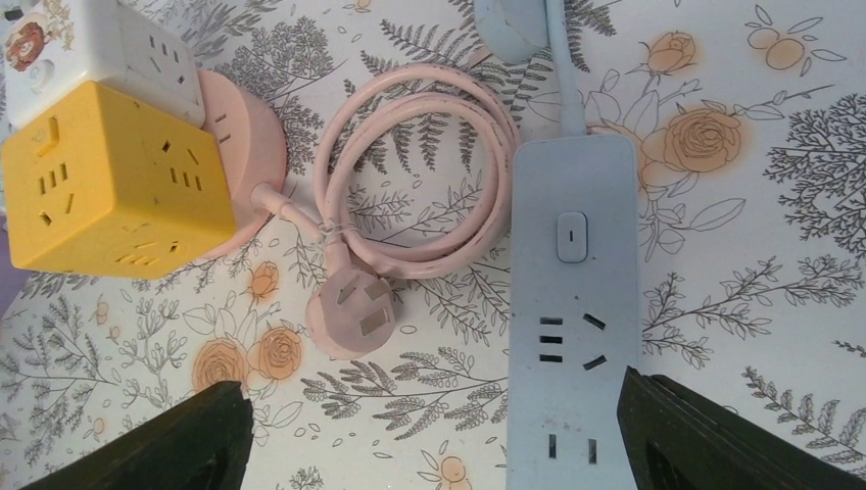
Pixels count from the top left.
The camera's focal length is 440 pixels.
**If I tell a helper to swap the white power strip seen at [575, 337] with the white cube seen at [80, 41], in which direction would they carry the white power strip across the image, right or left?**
left

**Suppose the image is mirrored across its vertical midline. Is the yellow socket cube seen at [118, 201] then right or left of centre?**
right

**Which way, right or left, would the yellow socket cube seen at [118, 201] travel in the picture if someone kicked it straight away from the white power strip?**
left

